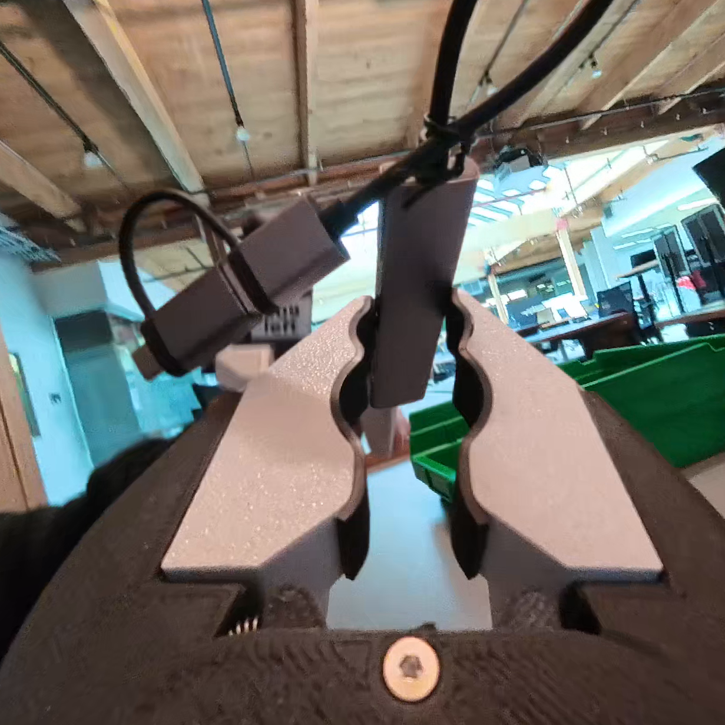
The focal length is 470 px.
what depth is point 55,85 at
around 3.499 m

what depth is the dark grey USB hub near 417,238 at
around 0.113 m

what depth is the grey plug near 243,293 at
around 0.128 m

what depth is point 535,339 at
around 3.528 m

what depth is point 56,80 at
around 3.465 m

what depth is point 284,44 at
around 3.578 m

